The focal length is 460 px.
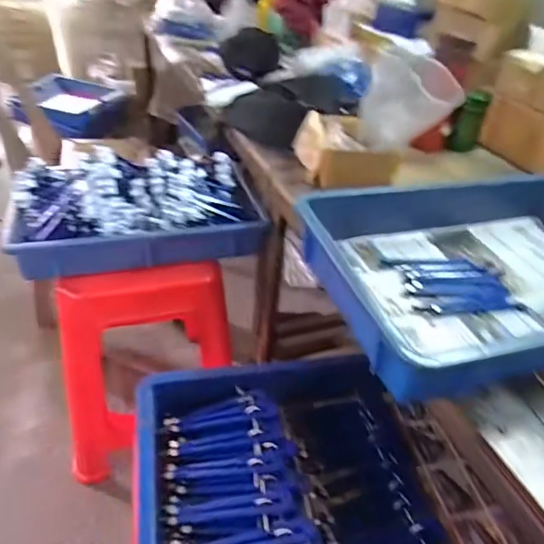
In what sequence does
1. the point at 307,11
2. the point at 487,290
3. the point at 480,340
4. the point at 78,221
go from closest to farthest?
the point at 480,340, the point at 487,290, the point at 78,221, the point at 307,11

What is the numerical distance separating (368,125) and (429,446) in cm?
48.8

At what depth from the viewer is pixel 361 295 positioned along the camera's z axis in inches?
17.24

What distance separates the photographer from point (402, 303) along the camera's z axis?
1.761 ft

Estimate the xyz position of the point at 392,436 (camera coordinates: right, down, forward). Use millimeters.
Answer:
(151, 206, 582)

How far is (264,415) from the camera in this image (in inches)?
20.62

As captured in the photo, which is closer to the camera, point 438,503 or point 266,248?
point 438,503

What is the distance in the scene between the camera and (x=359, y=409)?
599mm

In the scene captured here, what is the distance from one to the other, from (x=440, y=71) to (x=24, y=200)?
0.730 metres

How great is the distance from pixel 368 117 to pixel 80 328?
0.612 meters

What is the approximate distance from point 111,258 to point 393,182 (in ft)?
1.745

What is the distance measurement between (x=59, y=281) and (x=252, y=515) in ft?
1.773

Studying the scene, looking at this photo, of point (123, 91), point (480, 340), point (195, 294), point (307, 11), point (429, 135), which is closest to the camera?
point (480, 340)

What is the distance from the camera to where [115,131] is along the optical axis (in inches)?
92.79

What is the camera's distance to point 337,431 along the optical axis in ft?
1.900

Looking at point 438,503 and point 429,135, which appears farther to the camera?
point 429,135

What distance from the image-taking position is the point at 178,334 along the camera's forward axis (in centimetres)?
136.6

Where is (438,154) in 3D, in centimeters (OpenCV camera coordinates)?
(36.0, -25.5, 100.7)

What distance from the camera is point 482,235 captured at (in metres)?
0.682

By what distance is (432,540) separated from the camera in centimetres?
48.4

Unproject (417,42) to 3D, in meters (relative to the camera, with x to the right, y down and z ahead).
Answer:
(0.382, -0.601, 1.217)

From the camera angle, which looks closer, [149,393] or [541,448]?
[541,448]

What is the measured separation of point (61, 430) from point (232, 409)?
762 millimetres
